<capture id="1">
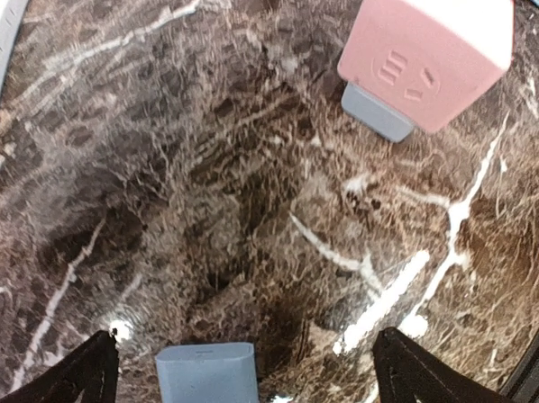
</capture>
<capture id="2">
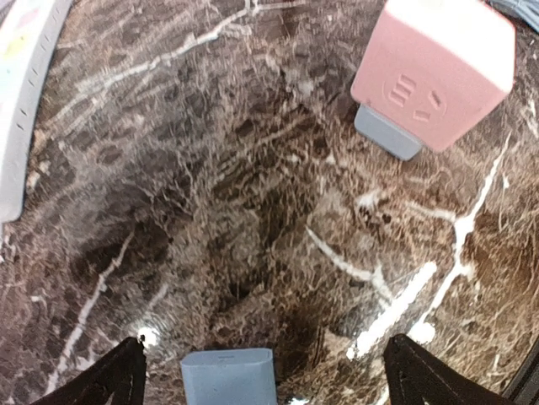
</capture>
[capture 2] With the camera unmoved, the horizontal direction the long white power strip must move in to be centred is right.
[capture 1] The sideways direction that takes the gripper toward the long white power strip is left.
